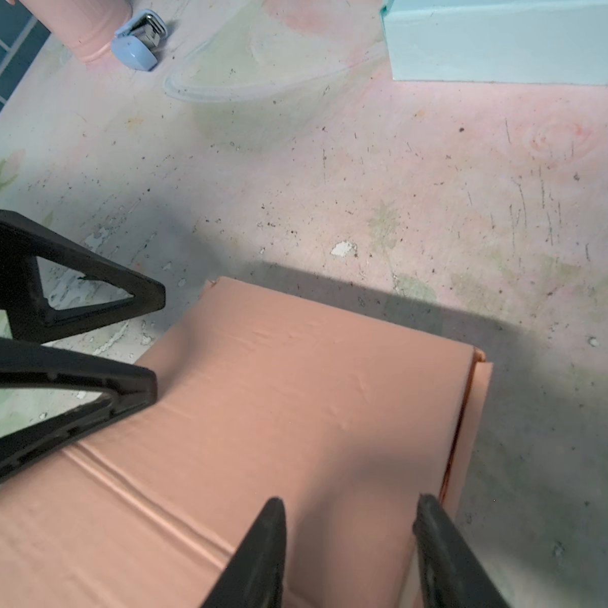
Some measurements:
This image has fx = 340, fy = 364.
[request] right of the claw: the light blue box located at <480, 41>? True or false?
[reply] True.
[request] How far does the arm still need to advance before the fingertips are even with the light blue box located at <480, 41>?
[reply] That'd be 19.5 cm.
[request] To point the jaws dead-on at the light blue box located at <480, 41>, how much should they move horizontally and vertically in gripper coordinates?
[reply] Go 8.5 cm right and 13.4 cm up.
